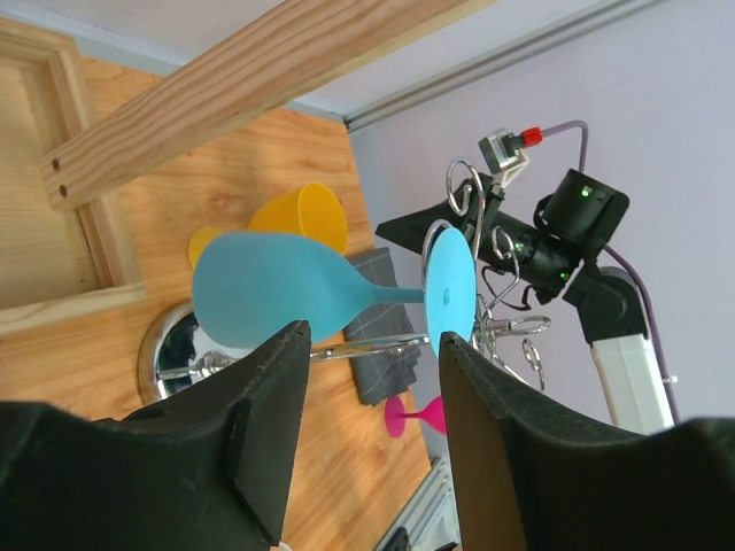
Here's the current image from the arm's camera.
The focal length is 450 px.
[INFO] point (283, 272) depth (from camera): 27.3 cm
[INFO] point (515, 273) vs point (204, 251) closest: point (204, 251)
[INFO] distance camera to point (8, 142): 36.6 cm
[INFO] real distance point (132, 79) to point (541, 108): 61.3 cm
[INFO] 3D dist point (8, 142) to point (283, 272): 28.6 cm
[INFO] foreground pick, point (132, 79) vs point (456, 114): point (132, 79)
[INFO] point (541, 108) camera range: 75.3 cm
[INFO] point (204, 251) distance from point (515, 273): 31.6 cm
